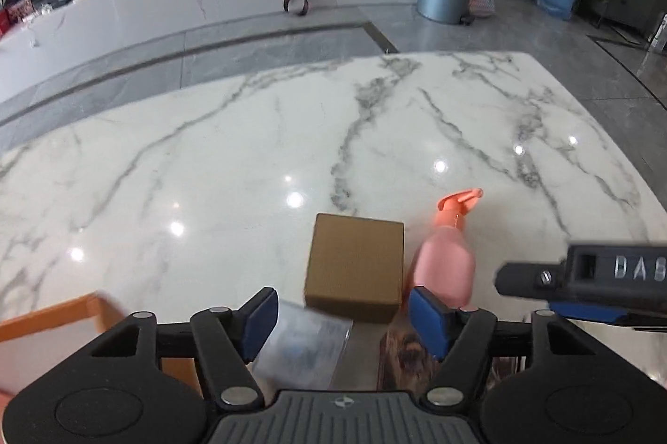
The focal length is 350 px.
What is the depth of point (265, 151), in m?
0.352
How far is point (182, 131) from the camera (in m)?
0.368
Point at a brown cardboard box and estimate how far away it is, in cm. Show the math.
Location: (353, 267)
Opposite edges: (349, 318), (362, 218)
Size in pixels = sqrt((362 - 349)^2 + (318 - 218)^2) = 101 px
True size: about 7.1 cm
Depth = focal length * true size / size in pixels = 350 * 7.1 / 101 = 24.6 cm
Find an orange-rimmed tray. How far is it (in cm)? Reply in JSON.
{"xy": [61, 314], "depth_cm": 12.9}
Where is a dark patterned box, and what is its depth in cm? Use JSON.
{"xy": [408, 355], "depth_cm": 21.4}
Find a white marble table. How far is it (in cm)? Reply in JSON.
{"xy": [200, 180], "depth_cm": 32.8}
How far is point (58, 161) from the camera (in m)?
0.345
